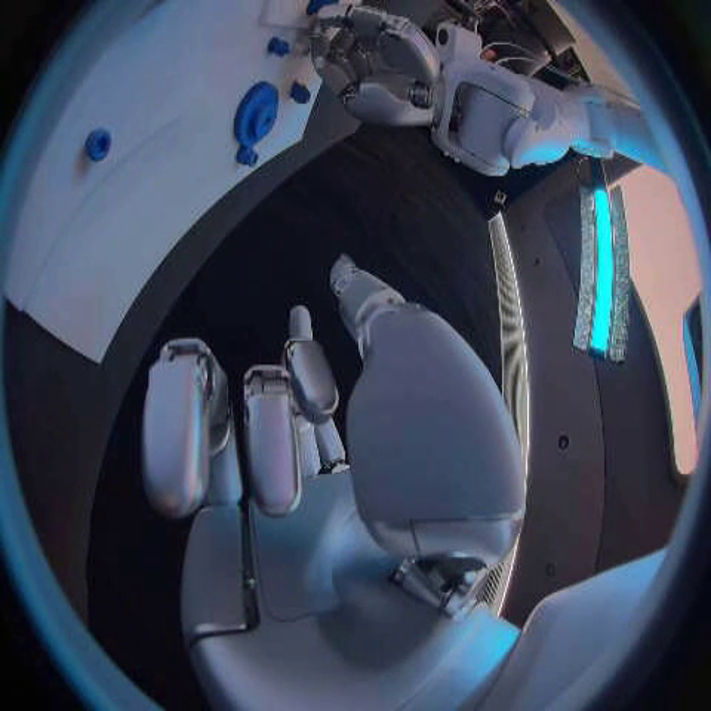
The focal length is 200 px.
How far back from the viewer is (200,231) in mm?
193

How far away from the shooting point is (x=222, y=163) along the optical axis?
0.504 feet

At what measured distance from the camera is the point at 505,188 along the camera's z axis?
180.2cm

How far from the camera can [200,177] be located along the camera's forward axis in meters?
0.14

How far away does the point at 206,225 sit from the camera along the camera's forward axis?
198mm

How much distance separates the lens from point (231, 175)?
181 millimetres

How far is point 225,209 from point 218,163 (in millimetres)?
82

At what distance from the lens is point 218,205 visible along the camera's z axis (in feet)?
0.65

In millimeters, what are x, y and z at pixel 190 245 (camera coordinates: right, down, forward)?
(-200, -111, 187)

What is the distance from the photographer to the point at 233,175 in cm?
18.4

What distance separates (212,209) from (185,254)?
0.185ft

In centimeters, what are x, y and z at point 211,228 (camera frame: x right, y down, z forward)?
(-19.2, -13.9, 21.3)

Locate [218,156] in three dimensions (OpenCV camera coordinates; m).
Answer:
(-0.137, -0.166, 0.140)

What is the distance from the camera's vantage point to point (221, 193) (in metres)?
0.18
